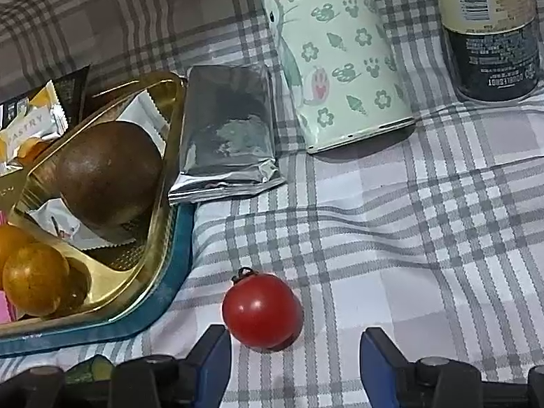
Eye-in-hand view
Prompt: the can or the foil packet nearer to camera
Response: can

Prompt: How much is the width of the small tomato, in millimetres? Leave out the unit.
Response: 38

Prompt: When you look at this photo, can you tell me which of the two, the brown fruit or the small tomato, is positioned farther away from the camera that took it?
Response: brown fruit

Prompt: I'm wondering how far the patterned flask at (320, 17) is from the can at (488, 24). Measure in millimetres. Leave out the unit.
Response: 90

